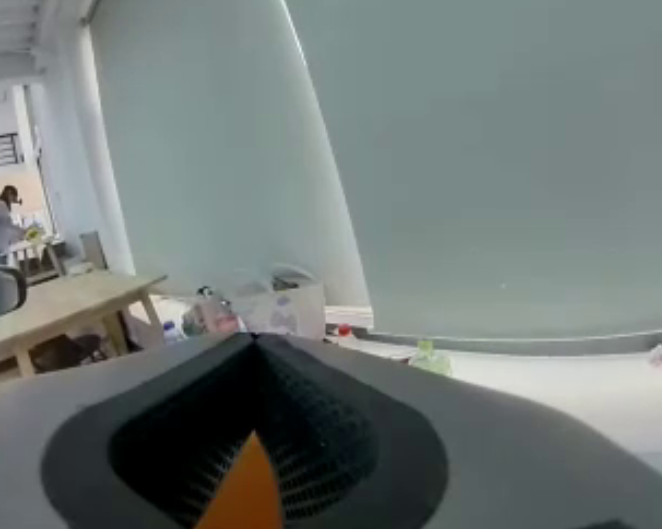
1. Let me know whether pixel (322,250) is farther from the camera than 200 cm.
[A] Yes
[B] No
[B] No
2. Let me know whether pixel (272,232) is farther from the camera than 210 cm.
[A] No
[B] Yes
[A] No
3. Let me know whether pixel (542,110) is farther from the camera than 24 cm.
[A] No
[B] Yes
[B] Yes
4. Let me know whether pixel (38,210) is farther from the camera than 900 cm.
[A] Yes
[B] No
[B] No
